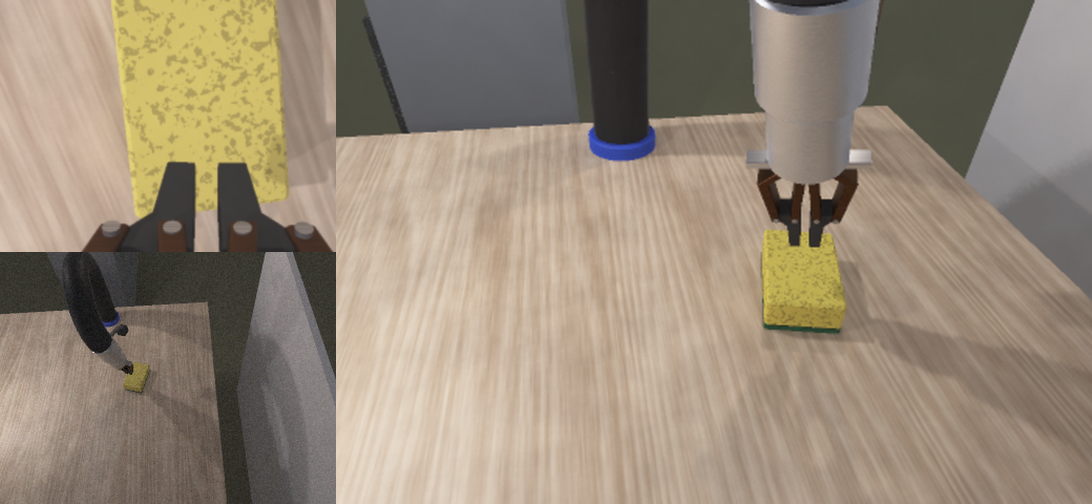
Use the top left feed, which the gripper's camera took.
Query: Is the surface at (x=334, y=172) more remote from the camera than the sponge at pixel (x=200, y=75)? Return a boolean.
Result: true
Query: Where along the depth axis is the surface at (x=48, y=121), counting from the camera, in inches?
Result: 9 in
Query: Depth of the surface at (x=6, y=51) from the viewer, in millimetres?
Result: 222 mm
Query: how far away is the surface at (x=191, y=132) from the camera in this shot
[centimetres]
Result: 20 cm
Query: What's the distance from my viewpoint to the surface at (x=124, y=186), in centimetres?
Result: 24 cm
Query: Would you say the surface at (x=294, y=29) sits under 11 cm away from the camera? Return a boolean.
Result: false
